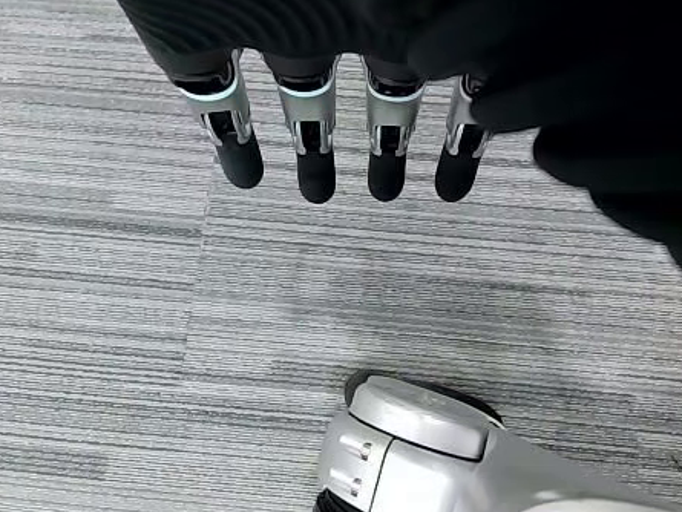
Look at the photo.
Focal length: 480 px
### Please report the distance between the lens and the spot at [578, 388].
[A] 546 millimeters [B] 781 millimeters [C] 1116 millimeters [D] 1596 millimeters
A

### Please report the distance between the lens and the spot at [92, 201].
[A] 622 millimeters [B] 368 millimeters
A

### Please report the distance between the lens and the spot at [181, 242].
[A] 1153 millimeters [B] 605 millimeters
B

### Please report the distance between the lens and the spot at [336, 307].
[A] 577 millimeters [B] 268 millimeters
A

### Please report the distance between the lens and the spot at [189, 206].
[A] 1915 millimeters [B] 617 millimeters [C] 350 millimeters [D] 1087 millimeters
B

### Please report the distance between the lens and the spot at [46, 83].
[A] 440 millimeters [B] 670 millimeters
B

